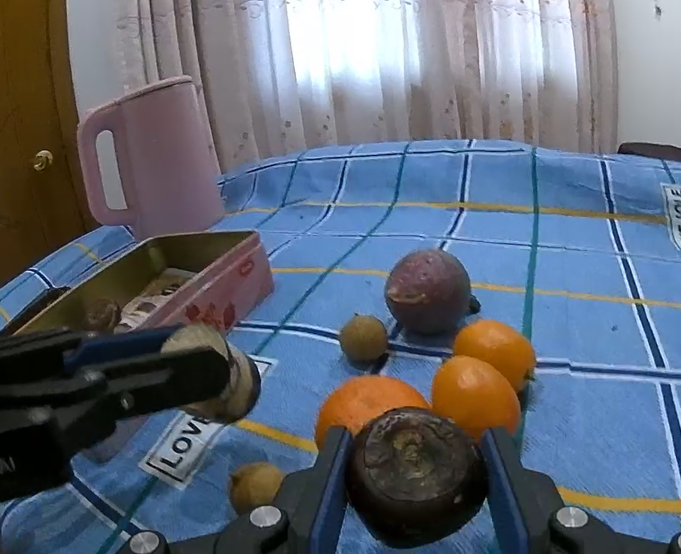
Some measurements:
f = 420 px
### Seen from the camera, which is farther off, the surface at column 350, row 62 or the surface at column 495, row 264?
The surface at column 350, row 62.

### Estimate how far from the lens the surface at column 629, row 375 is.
Around 16.6 cm.

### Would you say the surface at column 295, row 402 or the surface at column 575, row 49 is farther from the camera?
The surface at column 575, row 49.

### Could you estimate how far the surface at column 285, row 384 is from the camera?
Around 21.8 cm.

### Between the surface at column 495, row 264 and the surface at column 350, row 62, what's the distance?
Around 119.7 cm.

